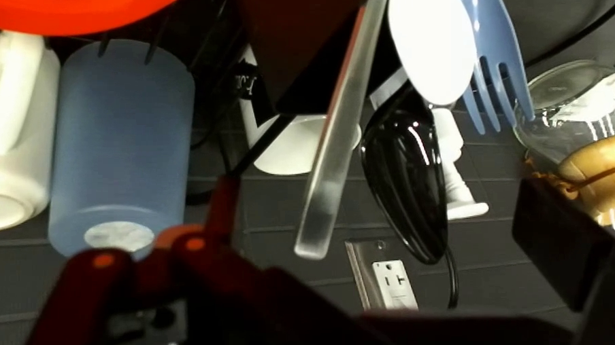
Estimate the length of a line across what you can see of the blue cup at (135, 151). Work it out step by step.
Physical size: about 7.6 cm
Endpoints: (55, 144), (189, 156)
Size in pixels = sqrt((189 - 55)^2 + (156 - 144)^2) = 135 px
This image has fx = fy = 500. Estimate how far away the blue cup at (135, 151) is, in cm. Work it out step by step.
Distance from the camera = focal length * physical size / size in pixels = 500 * 7.6 / 135 = 28.1 cm
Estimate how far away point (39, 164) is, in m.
0.262
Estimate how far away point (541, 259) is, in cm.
14.4
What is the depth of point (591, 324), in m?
0.083
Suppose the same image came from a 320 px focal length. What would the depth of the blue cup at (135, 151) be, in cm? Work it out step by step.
Distance from the camera = focal length * physical size / size in pixels = 320 * 7.6 / 135 = 18.0 cm
